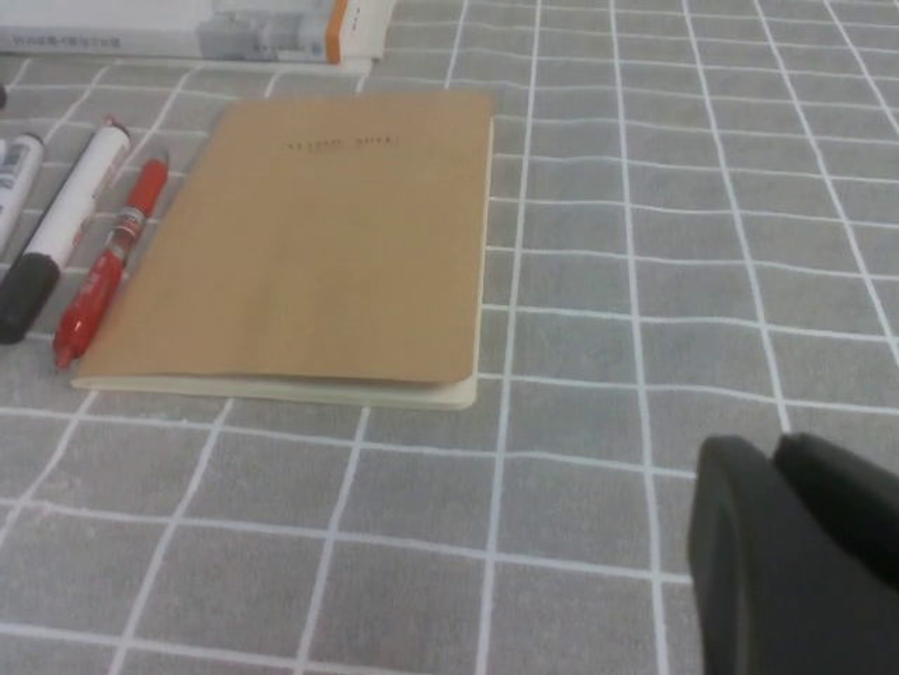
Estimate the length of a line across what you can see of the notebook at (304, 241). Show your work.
Physical size ≈ 13.9 cm
Edges: (155, 232), (484, 252)
Size in the image = sqrt((484 - 155)^2 + (252 - 232)^2) = 330 px
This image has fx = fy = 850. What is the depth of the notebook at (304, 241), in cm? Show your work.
Distance = focal length * physical size / size in the image = 850 * 13.9 / 330 = 35.8 cm
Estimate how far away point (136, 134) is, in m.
0.434
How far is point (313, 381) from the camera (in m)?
0.293
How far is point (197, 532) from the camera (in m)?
0.256
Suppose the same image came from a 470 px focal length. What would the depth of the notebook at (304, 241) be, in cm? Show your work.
Distance = focal length * physical size / size in the image = 470 * 13.9 / 330 = 19.8 cm
